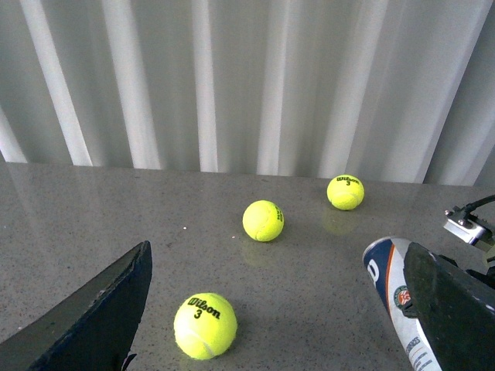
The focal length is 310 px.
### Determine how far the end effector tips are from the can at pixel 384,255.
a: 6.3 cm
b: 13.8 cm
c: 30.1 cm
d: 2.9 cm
c: 30.1 cm

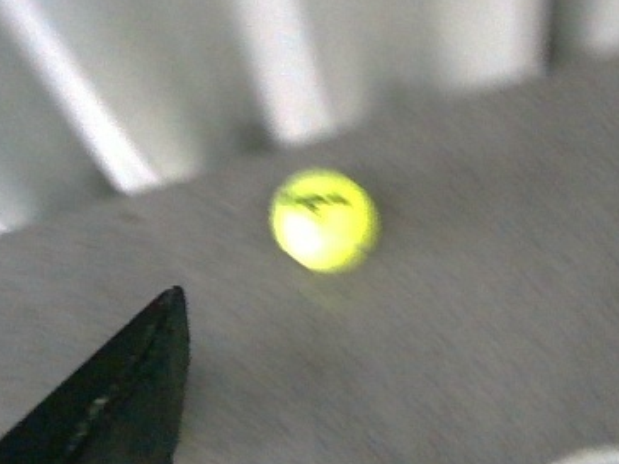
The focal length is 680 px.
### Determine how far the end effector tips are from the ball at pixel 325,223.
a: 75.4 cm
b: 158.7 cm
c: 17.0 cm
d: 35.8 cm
d: 35.8 cm

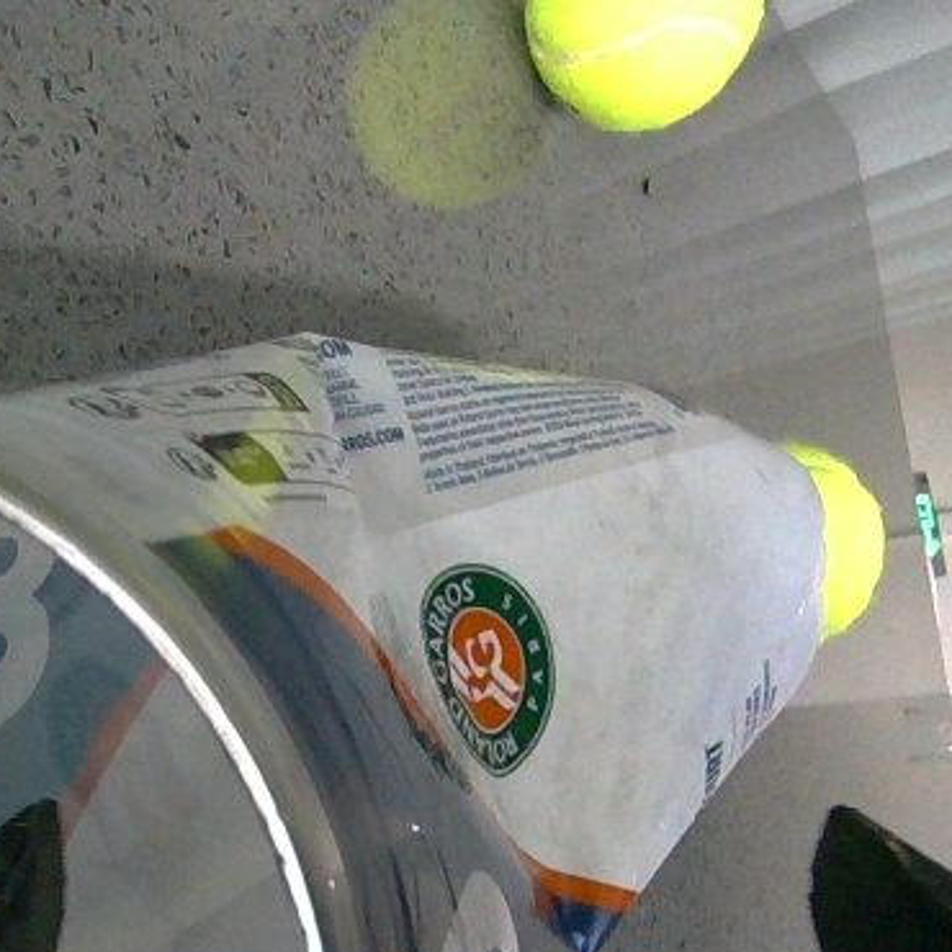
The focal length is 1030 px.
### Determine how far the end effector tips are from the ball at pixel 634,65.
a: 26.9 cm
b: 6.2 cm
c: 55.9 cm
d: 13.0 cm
a: 26.9 cm

